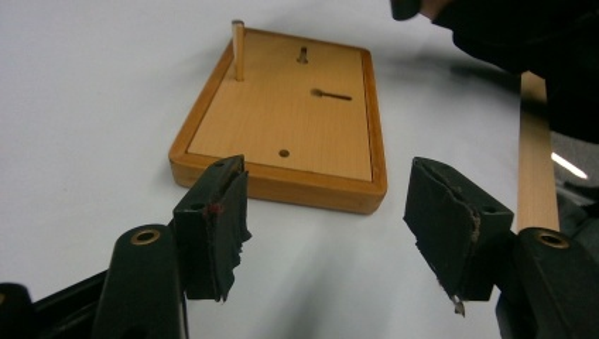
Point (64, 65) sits 23.9cm from the camera.
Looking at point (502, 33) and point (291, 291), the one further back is point (502, 33).
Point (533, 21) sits 24.3cm from the camera.
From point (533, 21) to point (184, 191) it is 29.2cm.
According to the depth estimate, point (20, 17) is 28.1cm from the camera.
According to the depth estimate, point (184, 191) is 17.4cm from the camera.
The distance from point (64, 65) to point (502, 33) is 35.6cm.
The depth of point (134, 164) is 18.3cm.
